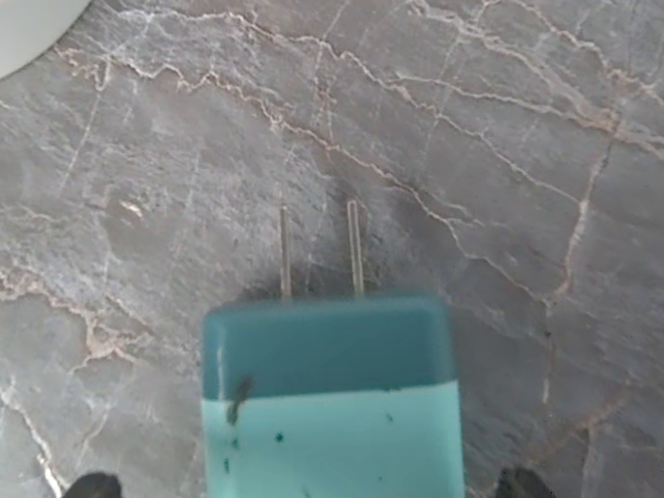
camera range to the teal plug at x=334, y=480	4.3 inches
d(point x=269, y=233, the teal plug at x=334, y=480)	1.9 inches
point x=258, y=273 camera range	5.3 inches
